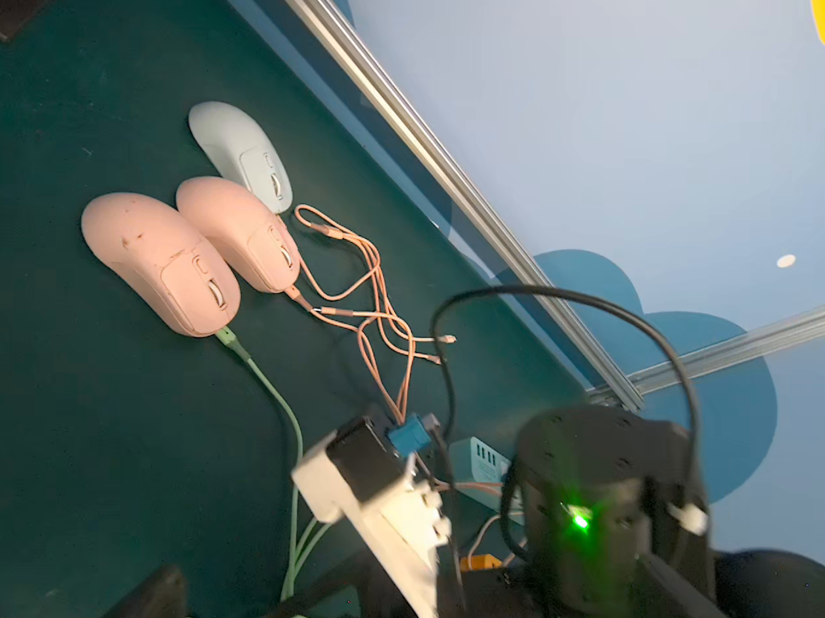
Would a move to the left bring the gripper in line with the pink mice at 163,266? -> yes
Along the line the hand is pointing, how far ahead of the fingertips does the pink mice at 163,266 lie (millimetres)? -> approx. 198 mm
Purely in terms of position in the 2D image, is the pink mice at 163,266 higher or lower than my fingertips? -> higher
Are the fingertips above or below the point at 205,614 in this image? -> above
